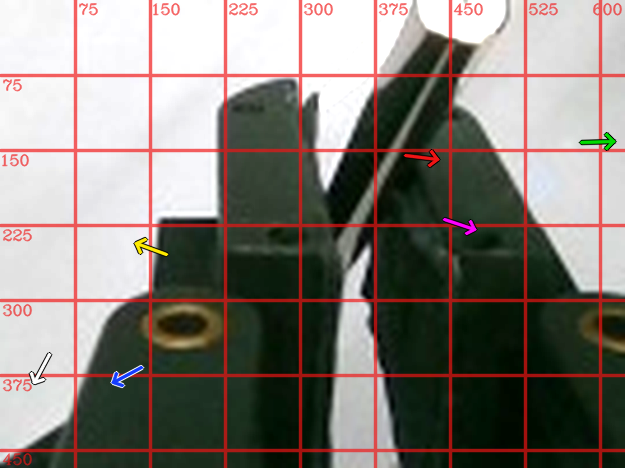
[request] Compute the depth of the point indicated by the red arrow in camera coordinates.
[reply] 9.3 centimetres
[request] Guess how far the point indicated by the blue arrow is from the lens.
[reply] 6.8 centimetres
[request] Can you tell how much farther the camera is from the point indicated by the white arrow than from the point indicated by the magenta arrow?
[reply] 7.0 centimetres
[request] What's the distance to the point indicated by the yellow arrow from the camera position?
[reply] 16.2 centimetres
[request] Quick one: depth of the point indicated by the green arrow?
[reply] 17.6 centimetres
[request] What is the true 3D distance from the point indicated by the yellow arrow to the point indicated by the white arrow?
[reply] 2.7 centimetres
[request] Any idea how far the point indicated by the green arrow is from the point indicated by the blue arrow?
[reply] 12.9 centimetres
